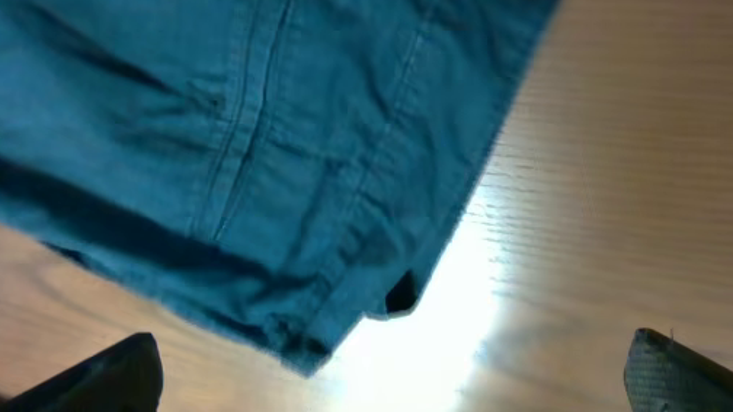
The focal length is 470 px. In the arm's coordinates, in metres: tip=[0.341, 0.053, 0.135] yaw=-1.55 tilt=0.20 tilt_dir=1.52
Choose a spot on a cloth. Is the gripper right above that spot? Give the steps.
Cloth: at (221, 99)
Going straight down, the gripper lands at: (450, 162)
Error right in the image: about -0.111 m
Error up in the image: about 0.022 m
Image right, in the arm's axes = (cos(yaw), sin(yaw)) = (cos(-1.55), sin(-1.55)) = (0.021, -1.000)
Image up, in the arm's axes = (-sin(yaw), cos(yaw)) = (1.000, 0.021)
Move = error right * image right + error up * image up = -0.111 * (0.021, -1.000) + 0.022 * (1.000, 0.021) = (0.020, 0.111) m
New position = tip + move = (0.341, 0.053) + (0.020, 0.111) = (0.361, 0.164) m
Distance to move = sqrt(0.020^2 + 0.111^2) = 0.113 m
Lined up (within 0.02 m)? 0.113 >= 0.02, so no
